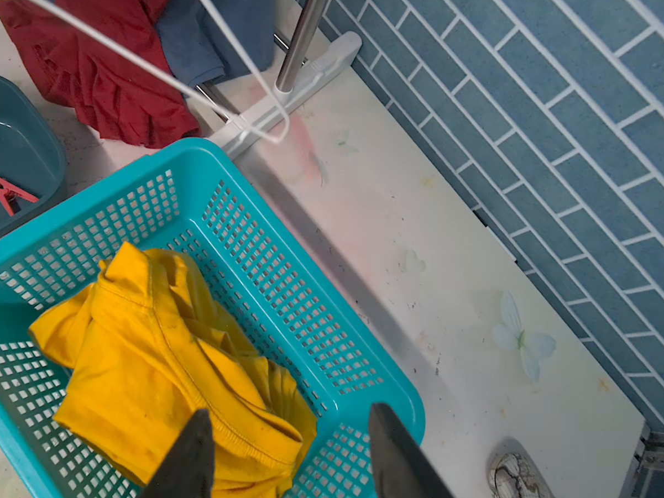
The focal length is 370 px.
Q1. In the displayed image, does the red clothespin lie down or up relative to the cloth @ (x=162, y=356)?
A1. up

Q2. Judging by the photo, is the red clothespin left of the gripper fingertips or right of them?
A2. left

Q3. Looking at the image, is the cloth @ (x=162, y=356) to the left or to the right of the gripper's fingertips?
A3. left

